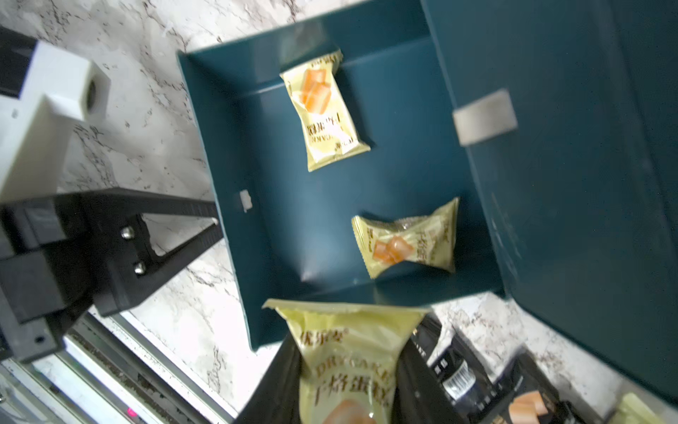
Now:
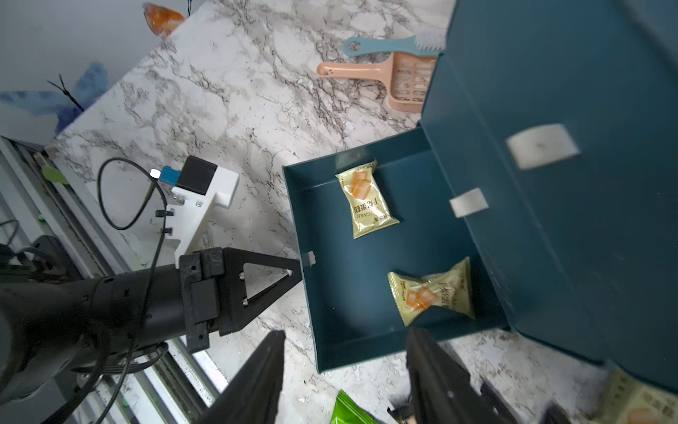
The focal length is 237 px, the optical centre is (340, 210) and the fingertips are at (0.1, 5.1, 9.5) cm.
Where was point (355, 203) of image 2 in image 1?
[309, 121]
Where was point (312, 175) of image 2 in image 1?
[245, 75]
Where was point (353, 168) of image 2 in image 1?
[305, 64]
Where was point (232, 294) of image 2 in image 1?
[111, 262]
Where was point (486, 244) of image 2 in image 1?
[496, 187]
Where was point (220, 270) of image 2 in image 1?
[58, 233]
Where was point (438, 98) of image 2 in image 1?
out of view
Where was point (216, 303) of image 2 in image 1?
[58, 287]
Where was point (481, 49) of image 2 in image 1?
out of view
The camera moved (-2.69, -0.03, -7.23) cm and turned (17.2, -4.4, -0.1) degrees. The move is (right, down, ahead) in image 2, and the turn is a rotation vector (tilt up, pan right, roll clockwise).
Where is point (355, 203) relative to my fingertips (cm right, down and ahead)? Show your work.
Same point in image 1: (309, 121)
Lens distortion: small
With the camera's turn undone = (309, 121) rotated by (-17.2, 4.4, 0.1) degrees = (329, 196)
Parallax in x = 329 - 355 = -26 px
Pixels from centre = 329 - 340 = -11 px
Depth = (focal length * move right - pixels from centre * move ahead) / parallax = (237 * (-2.69) - (-11) * (-7.23)) / (-26) = (-637.53 - 79.53) / (-26) = -717.06 / (-26) = 27.6 cm
Right of the camera = (x - centre x) * depth / focal length = (355 - 340) * 27.6 / 237 = 1.7 cm
Down from the camera = (y - centre y) * depth / focal length = (203 - 210) * 27.6 / 237 = -0.8 cm
From the fingertips = (right, down, depth) - fingertips = (1.7, -0.8, 27.6) - (0.1, 5.1, 9.5) = (1.6, -5.9, 18.1) cm
Would closing now pinch that exact spot? no
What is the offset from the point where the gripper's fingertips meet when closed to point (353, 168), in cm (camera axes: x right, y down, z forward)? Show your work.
Same point in image 1: (305, 64)
Lens distortion: small
With the camera's turn undone = (305, 64) rotated by (-17.2, 4.4, 0.1) degrees = (327, 150)
Parallax in x = 327 - 353 = -26 px
Pixels from centre = 327 - 340 = -13 px
Depth = (focal length * move right - pixels from centre * move ahead) / parallax = (237 * (-2.69) - (-13) * (-7.23)) / (-26) = (-637.53 - 93.99) / (-26) = -731.52 / (-26) = 28.1 cm
Right of the camera: about 1.5 cm
Down from the camera: about -4.7 cm
From the fingertips = (right, down, depth) - fingertips = (1.5, -4.7, 28.1) - (0.1, 5.1, 9.5) = (1.4, -9.8, 18.6) cm
Would closing now pinch that exact spot? no
